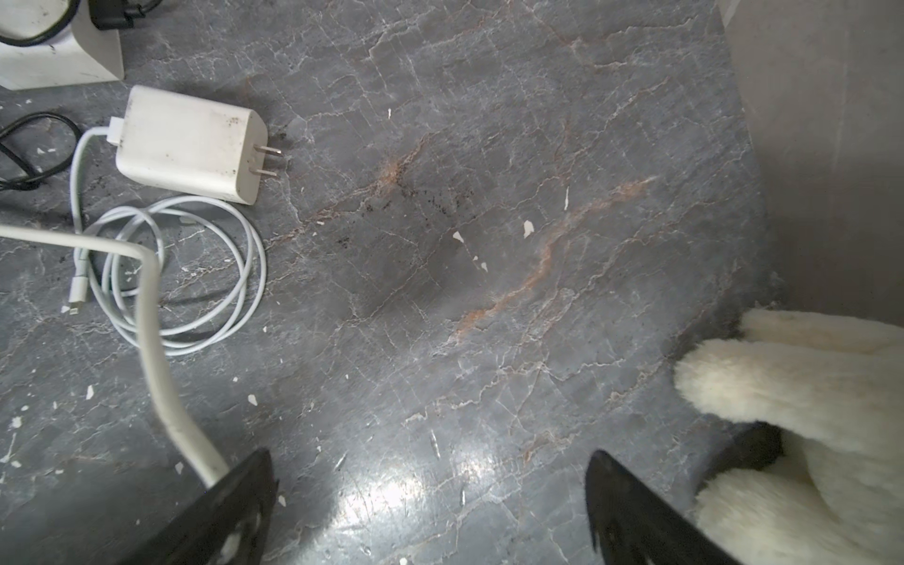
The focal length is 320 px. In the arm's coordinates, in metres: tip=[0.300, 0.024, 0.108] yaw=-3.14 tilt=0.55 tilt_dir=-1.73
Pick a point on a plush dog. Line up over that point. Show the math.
Plush dog: at (807, 391)
Going straight down, the gripper lands at: (412, 383)
Gap right in the picture ≈ 0.203 m
Gap up in the picture ≈ 0.003 m
Picture right, in the arm's axes = (cos(yaw), sin(yaw)) = (cos(-3.14), sin(-3.14)) = (-1.000, -0.002)
Picture up, in the arm's axes = (-sin(yaw), cos(yaw)) = (0.002, -1.000)
Move = gap right × picture right + gap up × picture up = 0.203 × (-1.000, -0.002) + 0.003 × (0.002, -1.000) = (-0.203, -0.003) m
Target = tip + move = (0.300, 0.024) + (-0.203, -0.003) = (0.097, 0.021) m
Distance to move = √((-0.203)² + (-0.003)²) = 0.203 m
Already lined up (within 0.02 m)? 0.203 ≥ 0.02, so no
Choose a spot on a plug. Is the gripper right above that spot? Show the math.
Plug: at (188, 144)
Going straight down, the gripper lands at: (412, 383)
Gap right in the picture ≈ -0.117 m
Gap up in the picture ≈ 0.122 m
Picture right, in the arm's axes = (cos(yaw), sin(yaw)) = (cos(-3.14), sin(-3.14)) = (-1.000, -0.002)
Picture up, in the arm's axes = (-sin(yaw), cos(yaw)) = (0.002, -1.000)
Move = gap right × picture right + gap up × picture up = -0.117 × (-1.000, -0.002) + 0.122 × (0.002, -1.000) = (0.117, -0.122) m
Target = tip + move = (0.300, 0.024) + (0.117, -0.122) = (0.417, -0.098) m
Distance to move = √(0.117² + (-0.122)²) = 0.169 m
Lined up (within 0.02 m)? 0.169 ≥ 0.02, so no
